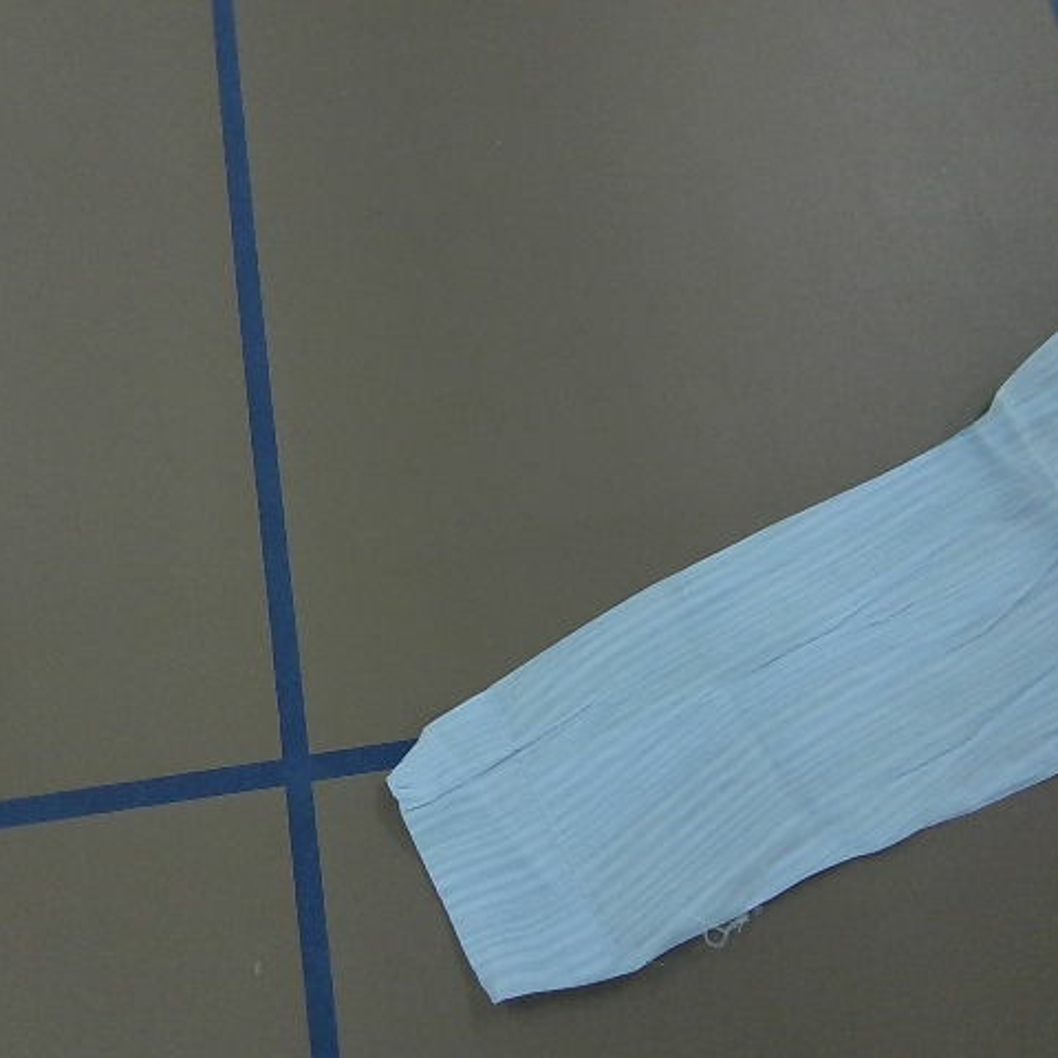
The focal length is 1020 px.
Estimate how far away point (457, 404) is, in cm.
43.0
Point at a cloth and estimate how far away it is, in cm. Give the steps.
Location: (915, 649)
Edge pixels: (783, 523), (972, 810)
Apparent size = √((972 - 783)² + (810 - 523)²) = 344 px
Physical size ≈ 13.0 cm
Depth = focal length × physical size / apparent size = 1020 × 13.0 / 344 = 38.5 cm
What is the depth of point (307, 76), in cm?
47.1
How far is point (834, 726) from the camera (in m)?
0.40
